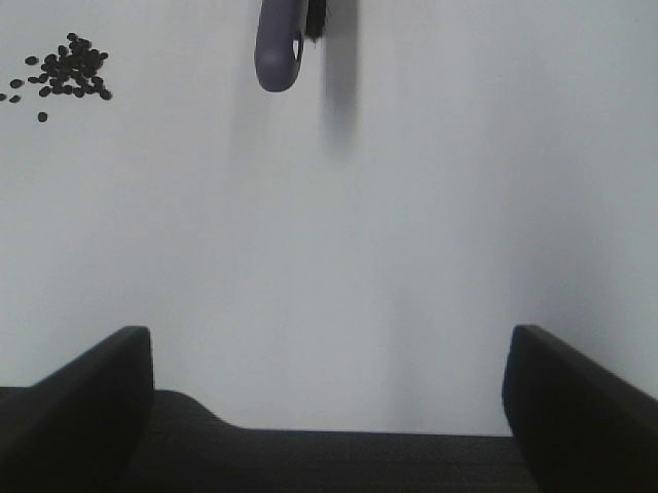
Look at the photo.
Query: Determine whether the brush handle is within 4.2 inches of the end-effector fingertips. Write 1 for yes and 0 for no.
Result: 0
